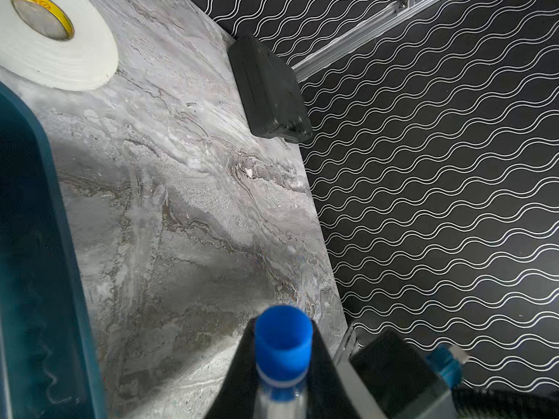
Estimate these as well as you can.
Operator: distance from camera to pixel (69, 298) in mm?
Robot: 142mm
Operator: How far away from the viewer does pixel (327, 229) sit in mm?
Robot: 740mm
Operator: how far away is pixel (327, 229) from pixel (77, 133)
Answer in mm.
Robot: 626mm
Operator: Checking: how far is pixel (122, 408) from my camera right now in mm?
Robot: 206mm
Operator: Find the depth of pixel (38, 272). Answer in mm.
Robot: 152mm
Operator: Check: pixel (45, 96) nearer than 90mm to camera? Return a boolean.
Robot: false
